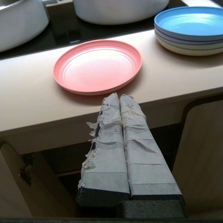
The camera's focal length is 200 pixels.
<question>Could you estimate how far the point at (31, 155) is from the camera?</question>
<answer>47.9 cm</answer>
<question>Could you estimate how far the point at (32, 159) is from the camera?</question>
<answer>49.0 cm</answer>
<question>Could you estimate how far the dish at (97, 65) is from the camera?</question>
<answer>46.3 cm</answer>
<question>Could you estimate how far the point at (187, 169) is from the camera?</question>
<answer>61.7 cm</answer>
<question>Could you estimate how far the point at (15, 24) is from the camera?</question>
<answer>51.6 cm</answer>
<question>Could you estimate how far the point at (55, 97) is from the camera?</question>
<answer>40.8 cm</answer>
